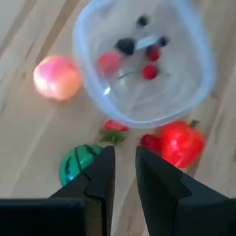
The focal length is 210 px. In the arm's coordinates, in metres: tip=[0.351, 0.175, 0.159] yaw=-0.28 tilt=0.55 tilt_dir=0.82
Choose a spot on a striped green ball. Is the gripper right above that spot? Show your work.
Striped green ball: at (77, 163)
Where the gripper would land: (89, 153)
Offset right in the image ≈ -0.013 m
Offset up in the image ≈ -0.011 m
Image right, in the arm's axes = (cos(yaw), sin(yaw)) = (cos(-0.28), sin(-0.28)) = (0.961, -0.276)
Image up, in the arm's axes = (-sin(yaw), cos(yaw)) = (0.276, 0.961)
Move = offset right × image right + offset up × image up = -0.013 × (0.961, -0.276) + (-0.011) × (0.276, 0.961) = (-0.016, -0.007) m
Goal = tip + move = (0.351, 0.175) + (-0.016, -0.007) = (0.335, 0.168) m
Distance to move = √((-0.016)² + (-0.007)²) = 0.017 m
Lined up (within 0.02 m)? 0.017 < 0.02, so yes
